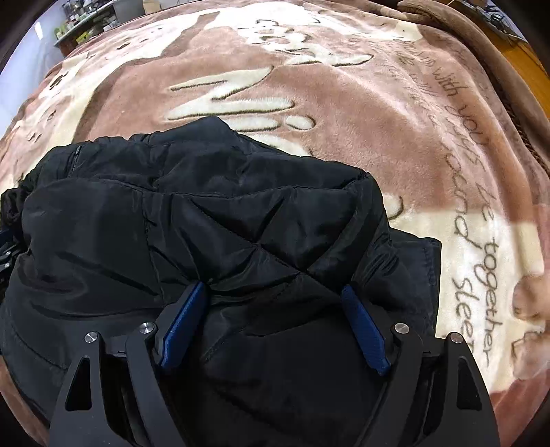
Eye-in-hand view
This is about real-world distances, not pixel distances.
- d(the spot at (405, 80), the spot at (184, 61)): 0.344 m
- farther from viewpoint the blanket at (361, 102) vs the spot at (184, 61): the spot at (184, 61)
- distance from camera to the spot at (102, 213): 0.116 m
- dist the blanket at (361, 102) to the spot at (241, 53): 0.192 m
